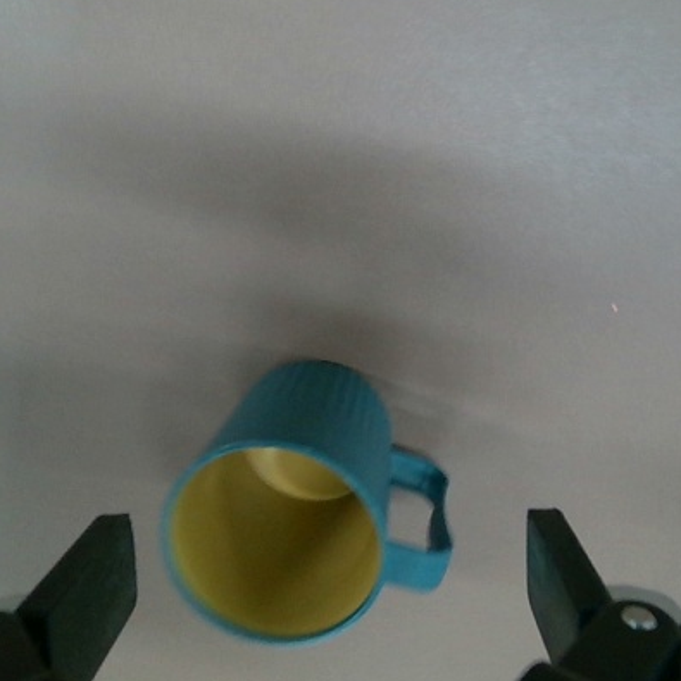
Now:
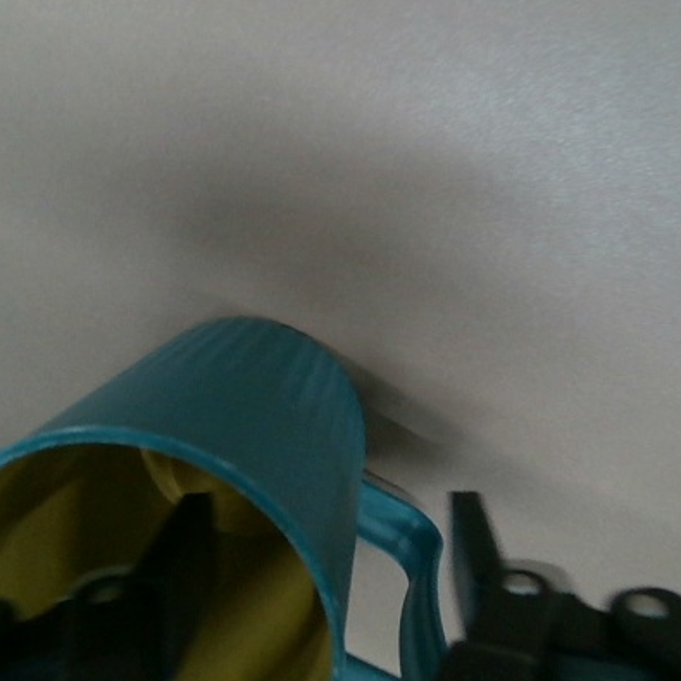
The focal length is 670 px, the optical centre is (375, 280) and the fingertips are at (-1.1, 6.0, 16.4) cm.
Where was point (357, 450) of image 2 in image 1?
[386, 431]
